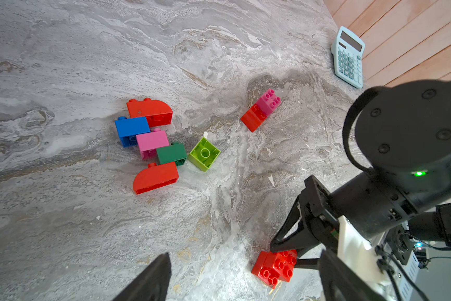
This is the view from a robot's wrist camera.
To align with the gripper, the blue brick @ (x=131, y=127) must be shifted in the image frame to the right.
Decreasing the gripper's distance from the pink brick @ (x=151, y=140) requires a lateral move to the left.
